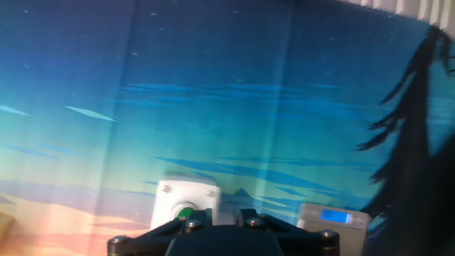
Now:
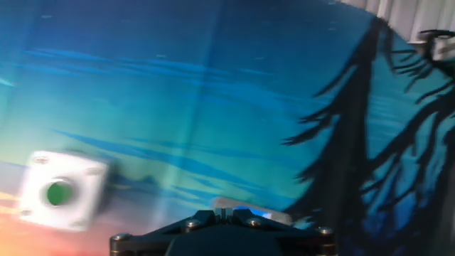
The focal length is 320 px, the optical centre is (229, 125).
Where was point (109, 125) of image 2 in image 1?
[202, 147]
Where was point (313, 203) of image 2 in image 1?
[386, 202]
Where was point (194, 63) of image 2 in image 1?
[270, 83]
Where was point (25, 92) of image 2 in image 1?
[126, 125]
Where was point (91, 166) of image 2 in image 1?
[207, 189]
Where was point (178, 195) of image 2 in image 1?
[268, 204]
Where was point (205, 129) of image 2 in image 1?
[285, 143]
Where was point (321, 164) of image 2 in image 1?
[391, 165]
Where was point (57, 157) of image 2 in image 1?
[179, 184]
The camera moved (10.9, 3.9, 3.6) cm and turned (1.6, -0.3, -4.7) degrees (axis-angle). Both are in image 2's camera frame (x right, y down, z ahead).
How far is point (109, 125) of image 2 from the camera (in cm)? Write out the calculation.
In image 1: (202, 147)
Lens distortion: small
Corrected for the turn = (202, 147) rotated by (-1.6, 0.3, 4.7) degrees = (202, 154)
Parallax in x = 202 - 109 = 93 px
Pixels from centre = 202 - 229 = -27 px
Depth = (focal length · move right - pixels from centre · move ahead) / parallax = (320 · 10.9 - (-27) · 3.6) / 93 = (3488 - (-97.2)) / 93 = 3585.2 / 93 = 38.6 cm
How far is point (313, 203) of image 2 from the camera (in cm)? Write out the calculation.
In image 1: (386, 202)
Lens distortion: small
Corrected for the turn = (386, 202) rotated by (-1.6, 0.3, 4.7) degrees = (382, 225)
Parallax in x = 382 - 313 = 69 px
Pixels from centre = 382 - 229 = 153 px
Depth = (focal length · move right - pixels from centre · move ahead) / parallax = (320 · 10.9 - 153 · 3.6) / 69 = (3488 - 550.8) / 69 = 2937.2 / 69 = 42.6 cm
